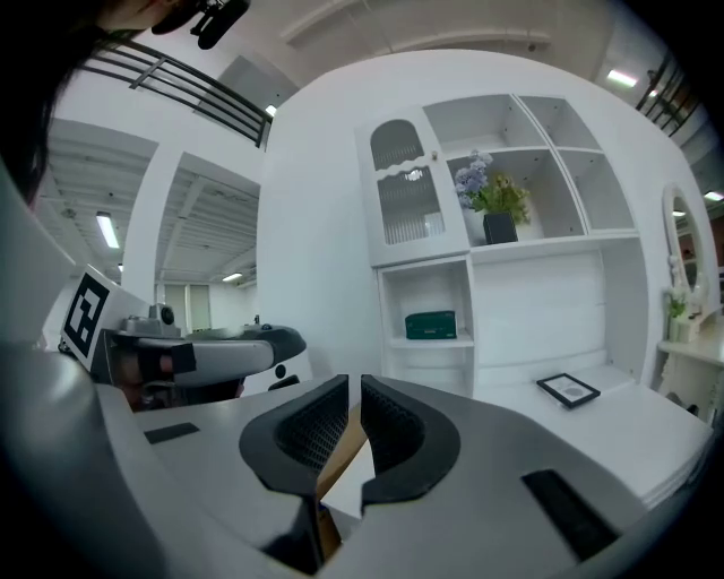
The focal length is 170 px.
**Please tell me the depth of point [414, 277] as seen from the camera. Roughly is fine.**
About 28 inches.

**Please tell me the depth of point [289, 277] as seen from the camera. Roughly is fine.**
About 43 inches.

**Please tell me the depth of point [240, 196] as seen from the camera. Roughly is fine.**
About 64 inches.

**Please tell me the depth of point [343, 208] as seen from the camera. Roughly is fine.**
About 35 inches.

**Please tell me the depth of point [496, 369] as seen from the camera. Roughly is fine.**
About 21 inches.

